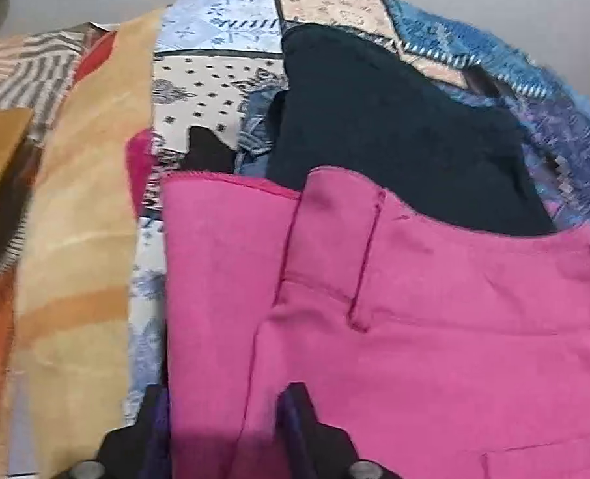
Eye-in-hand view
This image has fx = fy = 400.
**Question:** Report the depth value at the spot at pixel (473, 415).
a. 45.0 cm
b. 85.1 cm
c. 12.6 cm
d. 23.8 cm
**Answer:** c

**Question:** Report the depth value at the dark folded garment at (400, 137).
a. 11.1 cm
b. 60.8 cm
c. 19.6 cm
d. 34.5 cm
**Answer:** c

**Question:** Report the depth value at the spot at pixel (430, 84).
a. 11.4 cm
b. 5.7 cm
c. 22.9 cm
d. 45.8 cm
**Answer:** c

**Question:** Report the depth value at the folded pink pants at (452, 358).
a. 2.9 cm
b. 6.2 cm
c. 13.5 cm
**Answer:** c

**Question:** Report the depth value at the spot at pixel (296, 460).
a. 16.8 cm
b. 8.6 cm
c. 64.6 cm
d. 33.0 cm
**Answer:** b

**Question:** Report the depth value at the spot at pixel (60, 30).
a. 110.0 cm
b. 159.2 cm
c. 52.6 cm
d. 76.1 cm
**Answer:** c

